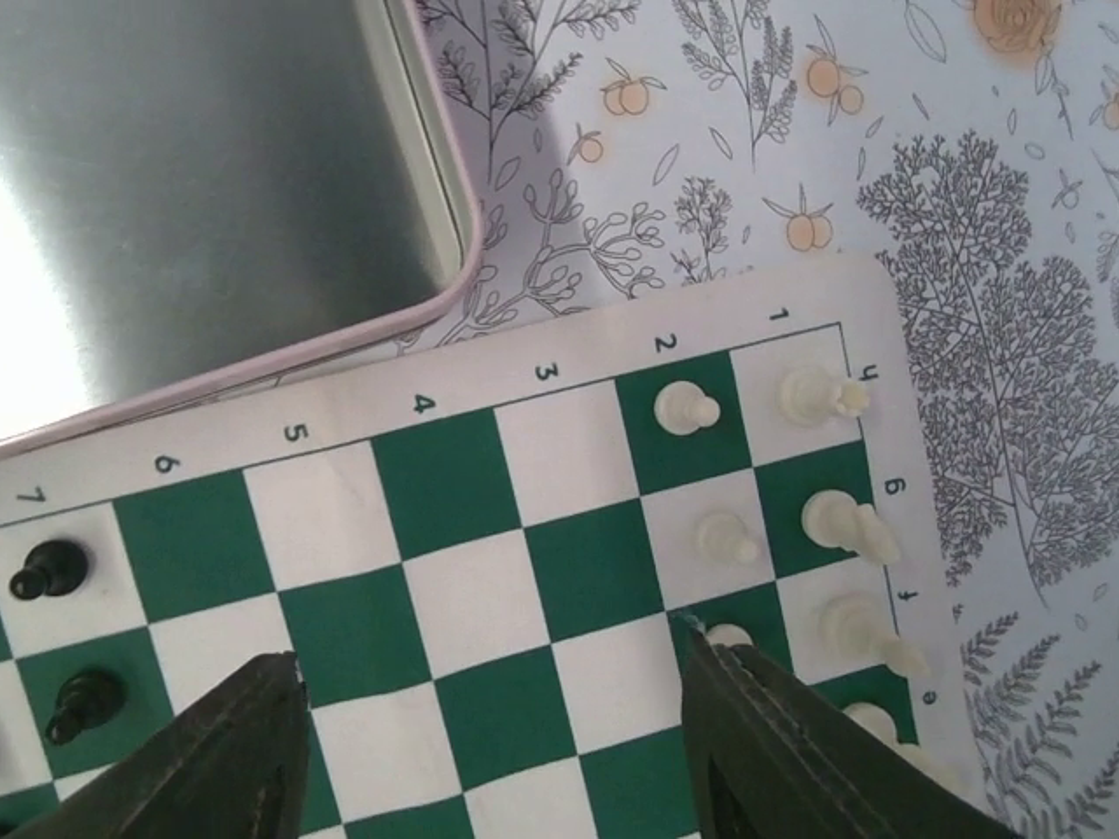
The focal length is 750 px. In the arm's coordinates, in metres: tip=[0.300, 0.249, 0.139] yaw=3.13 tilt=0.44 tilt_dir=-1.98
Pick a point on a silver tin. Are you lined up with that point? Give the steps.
Silver tin: at (189, 229)
Going straight down, the gripper lands at: (439, 526)
Error right in the picture: about -0.067 m
Error up in the picture: about 0.085 m
Picture right, in the arm's axes = (cos(yaw), sin(yaw)) = (cos(3.13), sin(3.13)) = (-1.000, 0.012)
Picture up, in the arm's axes = (-sin(yaw), cos(yaw)) = (-0.012, -1.000)
Move = error right * picture right + error up * picture up = -0.067 * (-1.000, 0.012) + 0.085 * (-0.012, -1.000) = (0.066, -0.086) m
New position = tip + move = (0.300, 0.249) + (0.066, -0.086) = (0.366, 0.163) m
Length of the move = sqrt(0.066^2 + (-0.086)^2) = 0.108 m
Lined up (within 0.02 m)? 0.108 >= 0.02, so no
